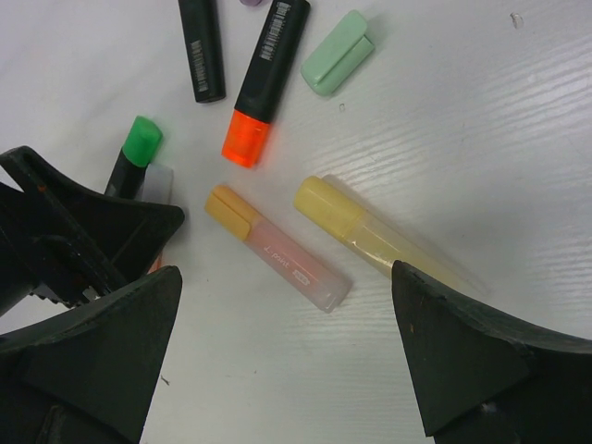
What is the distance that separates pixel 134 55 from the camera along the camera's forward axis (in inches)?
11.54

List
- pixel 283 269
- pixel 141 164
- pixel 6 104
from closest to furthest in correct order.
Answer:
1. pixel 283 269
2. pixel 141 164
3. pixel 6 104

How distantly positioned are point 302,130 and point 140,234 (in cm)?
12.9

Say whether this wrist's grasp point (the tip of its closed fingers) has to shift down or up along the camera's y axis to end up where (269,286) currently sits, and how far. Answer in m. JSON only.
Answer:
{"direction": "down", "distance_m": 0.024}

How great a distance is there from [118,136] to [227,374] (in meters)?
0.22

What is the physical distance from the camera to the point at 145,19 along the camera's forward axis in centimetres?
28.1

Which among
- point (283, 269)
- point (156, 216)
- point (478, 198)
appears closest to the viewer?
point (478, 198)

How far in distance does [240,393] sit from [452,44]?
0.28m

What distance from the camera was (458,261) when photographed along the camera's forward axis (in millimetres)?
191

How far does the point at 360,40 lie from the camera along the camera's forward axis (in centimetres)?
18.7

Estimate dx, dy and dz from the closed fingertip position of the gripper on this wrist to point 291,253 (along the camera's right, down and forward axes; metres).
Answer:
(0.001, -0.001, 0.082)

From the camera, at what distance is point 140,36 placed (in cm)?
28.7

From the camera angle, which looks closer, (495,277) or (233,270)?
(495,277)

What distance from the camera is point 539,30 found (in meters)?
0.16

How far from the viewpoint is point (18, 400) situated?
0.209ft

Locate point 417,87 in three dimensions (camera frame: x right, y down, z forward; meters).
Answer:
(0.062, -0.071, 0.189)

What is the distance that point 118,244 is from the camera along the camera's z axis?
233mm

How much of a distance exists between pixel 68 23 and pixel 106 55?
0.06 meters

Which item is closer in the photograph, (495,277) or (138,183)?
(495,277)

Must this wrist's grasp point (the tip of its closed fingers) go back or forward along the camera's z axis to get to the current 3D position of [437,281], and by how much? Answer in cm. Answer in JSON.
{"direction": "back", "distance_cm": 3.2}

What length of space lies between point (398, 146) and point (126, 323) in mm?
158

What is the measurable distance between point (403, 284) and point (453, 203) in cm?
7.8

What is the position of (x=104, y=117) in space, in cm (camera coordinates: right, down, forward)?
(-17.3, -9.6, 32.4)

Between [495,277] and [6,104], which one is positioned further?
[6,104]

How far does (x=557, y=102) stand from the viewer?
161 millimetres

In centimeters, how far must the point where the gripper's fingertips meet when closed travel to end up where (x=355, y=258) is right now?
8.3

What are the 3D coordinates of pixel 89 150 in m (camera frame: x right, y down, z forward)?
(-0.198, -0.070, 0.343)
